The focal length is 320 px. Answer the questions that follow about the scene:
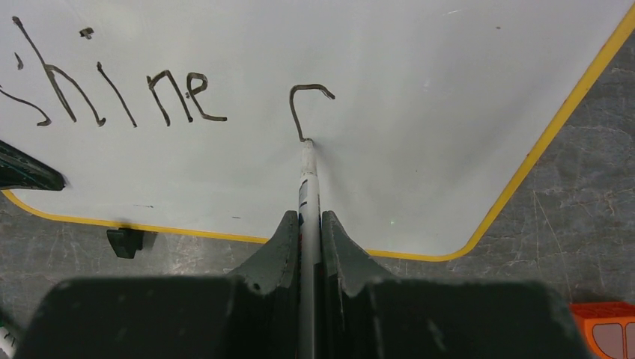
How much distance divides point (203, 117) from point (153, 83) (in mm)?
29

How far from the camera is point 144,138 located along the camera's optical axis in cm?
19.0

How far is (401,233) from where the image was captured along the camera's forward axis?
0.24m

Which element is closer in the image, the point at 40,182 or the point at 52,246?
the point at 40,182

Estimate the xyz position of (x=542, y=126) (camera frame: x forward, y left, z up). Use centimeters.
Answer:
(16.4, -11.6, 2.8)

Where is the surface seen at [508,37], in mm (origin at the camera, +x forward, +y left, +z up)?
(139, -83, 62)

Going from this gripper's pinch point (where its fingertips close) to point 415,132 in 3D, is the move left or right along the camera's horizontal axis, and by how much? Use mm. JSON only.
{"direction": "right", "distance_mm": 56}

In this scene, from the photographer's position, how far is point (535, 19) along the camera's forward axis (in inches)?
5.24

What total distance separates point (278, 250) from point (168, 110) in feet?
0.40

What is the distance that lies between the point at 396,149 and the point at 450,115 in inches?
1.33

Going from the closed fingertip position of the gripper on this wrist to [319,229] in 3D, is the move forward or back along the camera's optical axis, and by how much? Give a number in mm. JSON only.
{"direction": "back", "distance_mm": 23}

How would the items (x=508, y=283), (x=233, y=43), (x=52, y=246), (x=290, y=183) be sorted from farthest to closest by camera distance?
(x=52, y=246) → (x=290, y=183) → (x=233, y=43) → (x=508, y=283)

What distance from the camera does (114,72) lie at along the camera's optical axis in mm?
161

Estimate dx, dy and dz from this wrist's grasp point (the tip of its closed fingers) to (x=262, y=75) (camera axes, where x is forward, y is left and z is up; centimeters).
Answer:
(0.4, 2.4, 6.7)

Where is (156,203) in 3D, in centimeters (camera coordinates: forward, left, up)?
(23.1, 11.4, -1.6)

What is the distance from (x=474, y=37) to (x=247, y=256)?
0.23 metres

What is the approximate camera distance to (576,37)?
13.5cm

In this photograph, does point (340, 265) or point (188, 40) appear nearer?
point (340, 265)

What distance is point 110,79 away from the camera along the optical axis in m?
0.16

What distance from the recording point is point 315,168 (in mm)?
165

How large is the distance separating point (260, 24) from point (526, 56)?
0.12m

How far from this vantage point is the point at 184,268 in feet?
0.91

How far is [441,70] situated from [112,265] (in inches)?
11.49

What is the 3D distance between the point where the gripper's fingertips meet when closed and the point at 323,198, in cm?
6.7

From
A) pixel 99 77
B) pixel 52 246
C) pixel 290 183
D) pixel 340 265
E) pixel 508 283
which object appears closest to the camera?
pixel 508 283

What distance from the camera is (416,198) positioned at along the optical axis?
0.21 metres

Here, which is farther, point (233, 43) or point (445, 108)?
point (445, 108)
